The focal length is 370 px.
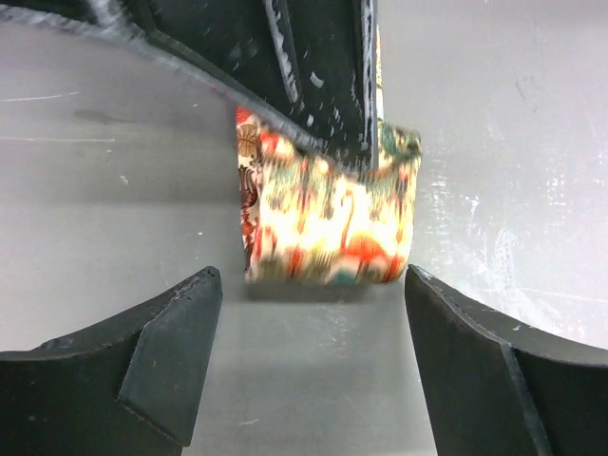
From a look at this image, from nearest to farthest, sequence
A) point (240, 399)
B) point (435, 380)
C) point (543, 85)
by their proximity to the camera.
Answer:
1. point (435, 380)
2. point (240, 399)
3. point (543, 85)

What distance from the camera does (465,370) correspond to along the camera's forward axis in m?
0.090

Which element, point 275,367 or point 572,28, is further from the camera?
point 572,28

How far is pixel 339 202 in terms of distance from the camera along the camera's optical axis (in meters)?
0.125

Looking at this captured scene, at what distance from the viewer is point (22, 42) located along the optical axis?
0.163 metres

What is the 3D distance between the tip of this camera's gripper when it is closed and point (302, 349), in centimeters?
3.0

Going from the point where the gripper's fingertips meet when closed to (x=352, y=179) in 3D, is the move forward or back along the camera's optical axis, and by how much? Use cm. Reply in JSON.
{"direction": "back", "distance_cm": 2.4}

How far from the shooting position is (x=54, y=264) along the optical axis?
0.493ft

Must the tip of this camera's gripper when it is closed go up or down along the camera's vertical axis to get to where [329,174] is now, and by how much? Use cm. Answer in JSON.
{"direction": "up", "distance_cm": 3.7}

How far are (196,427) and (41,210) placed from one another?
0.109 m

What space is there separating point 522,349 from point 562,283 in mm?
114

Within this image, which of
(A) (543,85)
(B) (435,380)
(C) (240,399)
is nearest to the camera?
(B) (435,380)

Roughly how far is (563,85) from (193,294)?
191 mm

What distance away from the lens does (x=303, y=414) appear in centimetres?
14.7

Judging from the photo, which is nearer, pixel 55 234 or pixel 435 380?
pixel 435 380

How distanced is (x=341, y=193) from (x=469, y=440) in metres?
0.078

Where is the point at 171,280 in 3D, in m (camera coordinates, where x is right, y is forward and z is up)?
(-0.056, 0.152, -0.021)

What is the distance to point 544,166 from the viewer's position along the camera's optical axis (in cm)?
16.8

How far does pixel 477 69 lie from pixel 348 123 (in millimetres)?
101

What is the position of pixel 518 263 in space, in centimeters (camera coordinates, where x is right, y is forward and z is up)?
(9.1, 16.1, -1.5)

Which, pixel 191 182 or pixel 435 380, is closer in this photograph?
pixel 435 380

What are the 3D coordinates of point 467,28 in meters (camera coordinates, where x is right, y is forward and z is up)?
(0.077, 0.177, 0.096)

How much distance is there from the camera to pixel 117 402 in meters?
0.073

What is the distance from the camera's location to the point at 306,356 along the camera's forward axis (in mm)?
150

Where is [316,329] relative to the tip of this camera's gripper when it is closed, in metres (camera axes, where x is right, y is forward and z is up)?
(0.002, 0.003, -0.022)

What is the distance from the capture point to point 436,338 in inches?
4.39

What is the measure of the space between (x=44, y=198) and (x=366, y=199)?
0.438ft
